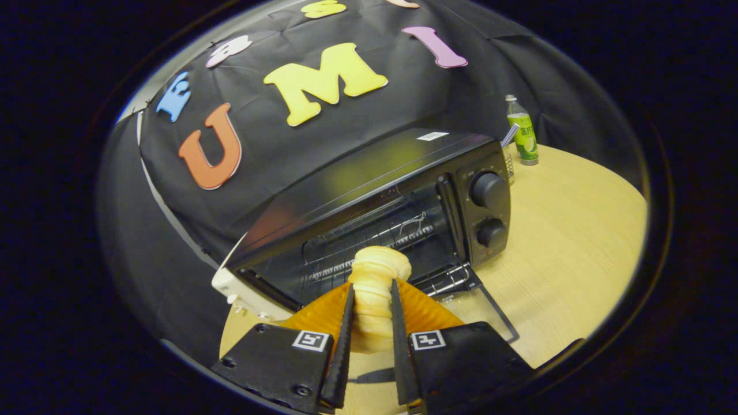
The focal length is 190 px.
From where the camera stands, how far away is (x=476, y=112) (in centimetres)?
47.9

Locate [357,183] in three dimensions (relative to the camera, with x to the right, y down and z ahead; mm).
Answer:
(-14, -32, 163)

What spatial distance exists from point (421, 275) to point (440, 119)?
1.695 ft

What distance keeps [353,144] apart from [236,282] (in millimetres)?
464

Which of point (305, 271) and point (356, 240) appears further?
point (356, 240)

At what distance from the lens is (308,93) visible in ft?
1.41

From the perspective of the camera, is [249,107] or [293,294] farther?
[249,107]

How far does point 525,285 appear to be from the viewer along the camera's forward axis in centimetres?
15.7

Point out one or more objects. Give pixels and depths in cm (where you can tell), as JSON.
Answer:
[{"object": "toaster oven", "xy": [380, 202], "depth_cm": 13.3}, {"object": "lowered door", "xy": [461, 297], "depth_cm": 19.8}, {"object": "green bottle", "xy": [524, 133]}, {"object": "food", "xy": [375, 288], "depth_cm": 12.8}, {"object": "wire rack", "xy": [333, 271]}]

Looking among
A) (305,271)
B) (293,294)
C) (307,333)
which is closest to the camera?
(307,333)

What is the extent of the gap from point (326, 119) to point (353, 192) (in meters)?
0.45

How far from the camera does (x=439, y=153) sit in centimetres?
14.0

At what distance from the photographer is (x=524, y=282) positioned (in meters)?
0.16

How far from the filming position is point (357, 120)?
0.47 m

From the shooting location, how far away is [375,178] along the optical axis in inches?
5.95

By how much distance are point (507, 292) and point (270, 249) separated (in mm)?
262

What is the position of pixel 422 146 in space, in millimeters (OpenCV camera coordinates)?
(50, -81, 177)

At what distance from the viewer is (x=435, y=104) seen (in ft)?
1.50
